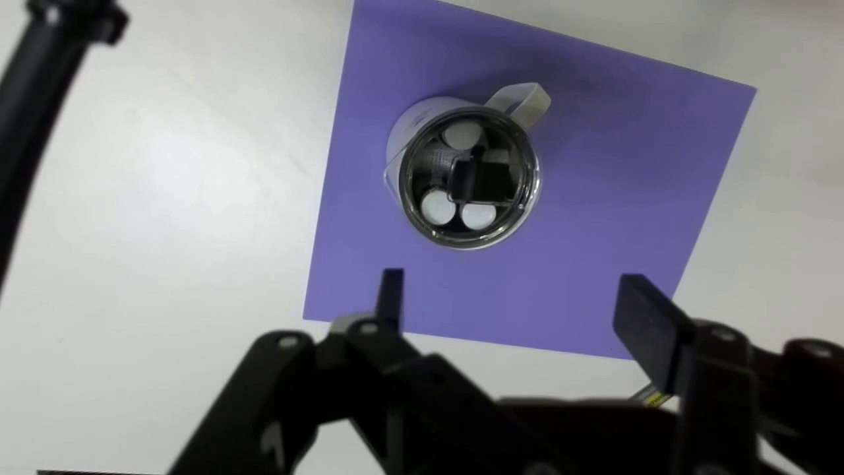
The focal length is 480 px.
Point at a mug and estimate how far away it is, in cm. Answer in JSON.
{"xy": [435, 132], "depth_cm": 26.8}
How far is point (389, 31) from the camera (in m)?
0.336
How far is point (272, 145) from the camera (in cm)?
35.2
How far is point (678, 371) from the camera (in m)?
0.129
